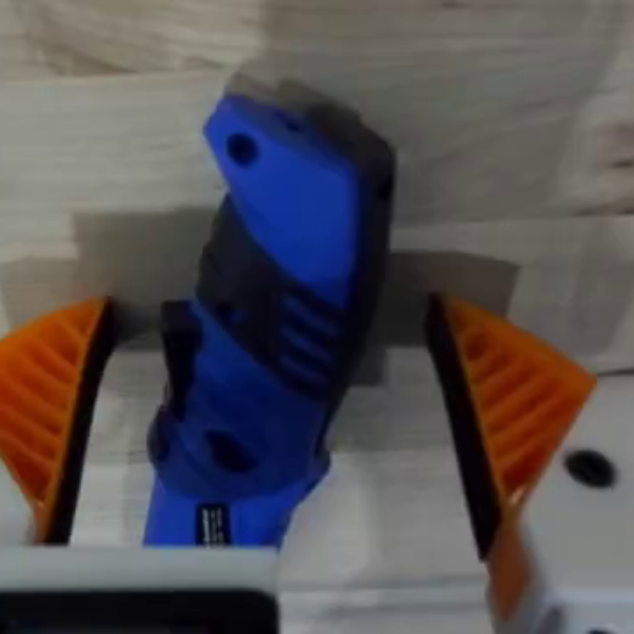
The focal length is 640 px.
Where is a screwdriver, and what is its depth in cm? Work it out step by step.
Pixel: (268, 317)
Edge pixels: (169, 302), (363, 346)
Apparent size = sqrt((363 - 169)^2 + (346 - 302)^2) = 199 px
Actual size ≈ 5.8 cm
Depth = focal length * actual size / apparent size = 640 * 5.8 / 199 = 18.7 cm
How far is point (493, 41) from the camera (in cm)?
15.9
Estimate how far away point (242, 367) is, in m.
0.18
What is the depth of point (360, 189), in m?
0.17
